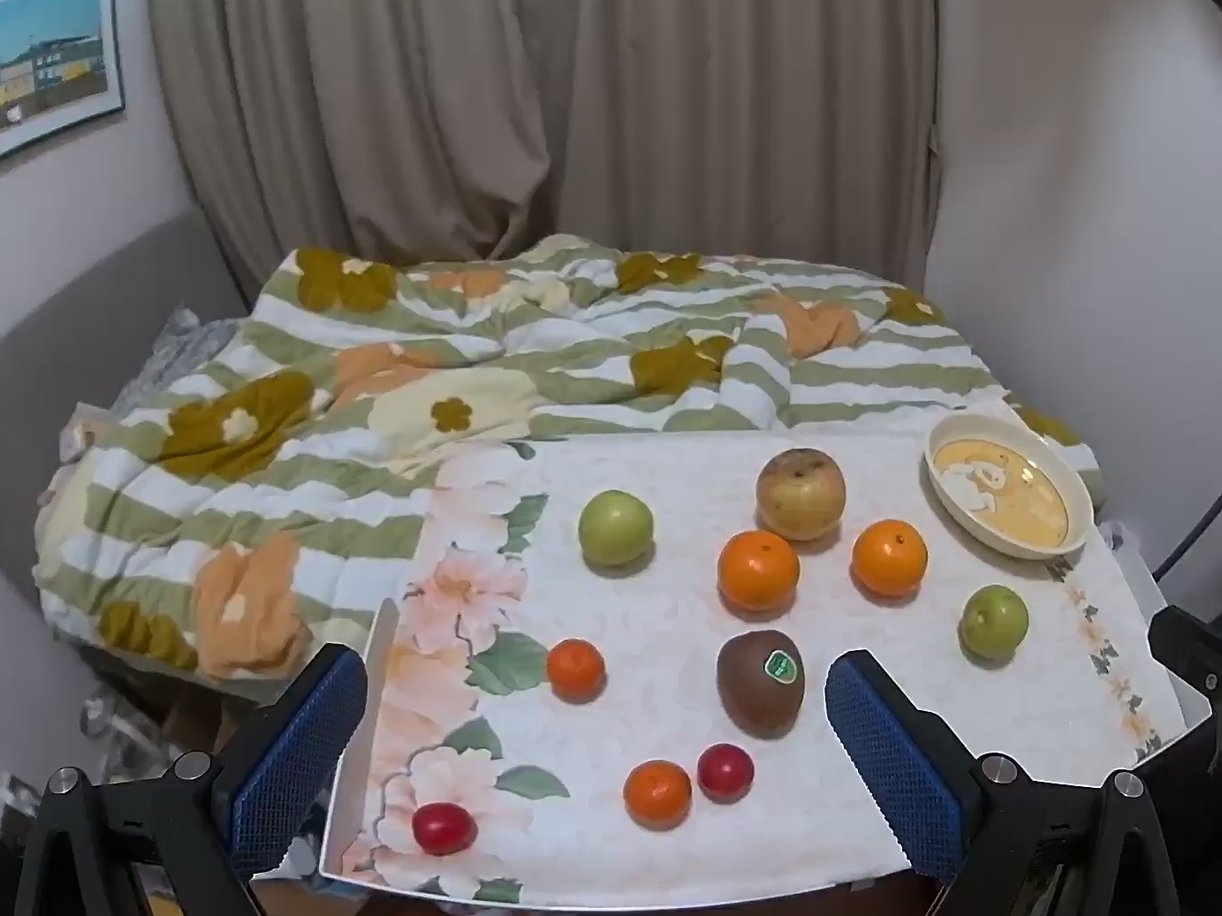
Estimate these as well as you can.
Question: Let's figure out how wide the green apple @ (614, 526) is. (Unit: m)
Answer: 0.053

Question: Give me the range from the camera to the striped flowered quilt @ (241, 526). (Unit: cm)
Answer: 70.4

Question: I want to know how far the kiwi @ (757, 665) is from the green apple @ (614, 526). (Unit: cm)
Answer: 14.0

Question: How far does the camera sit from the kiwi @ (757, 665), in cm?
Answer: 29.5

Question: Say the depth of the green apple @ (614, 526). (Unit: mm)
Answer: 379

